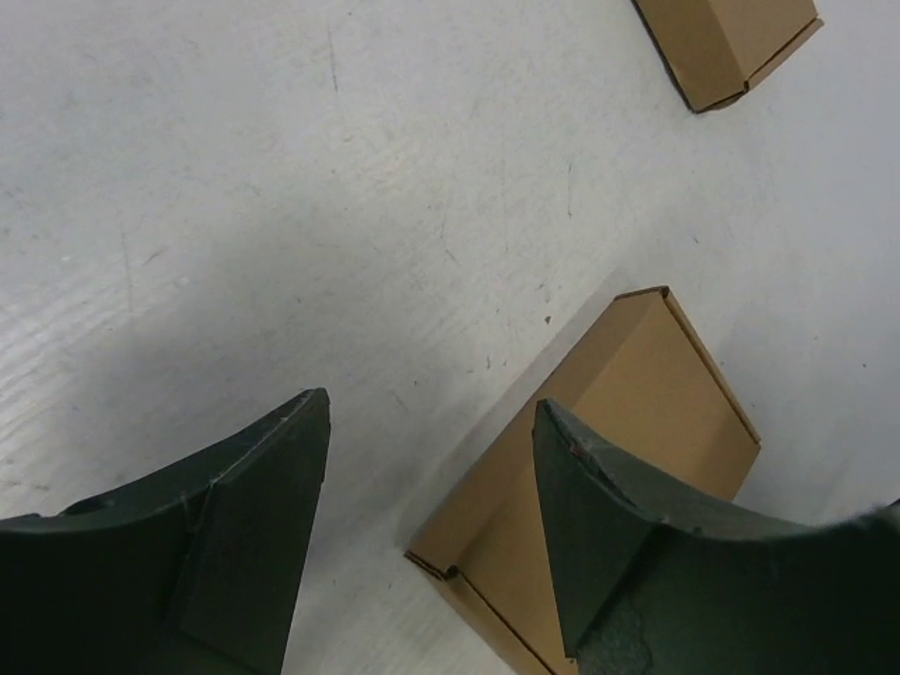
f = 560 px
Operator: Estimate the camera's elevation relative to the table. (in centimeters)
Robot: Roughly 16.4 cm.
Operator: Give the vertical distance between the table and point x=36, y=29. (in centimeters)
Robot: Roughly 0.0 cm.
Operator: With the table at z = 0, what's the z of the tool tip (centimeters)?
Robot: Roughly 3.0 cm.
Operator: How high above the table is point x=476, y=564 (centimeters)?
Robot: Roughly 2.7 cm.
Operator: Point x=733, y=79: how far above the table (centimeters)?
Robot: Roughly 2.4 cm.
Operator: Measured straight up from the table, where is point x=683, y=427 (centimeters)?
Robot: Roughly 2.7 cm.
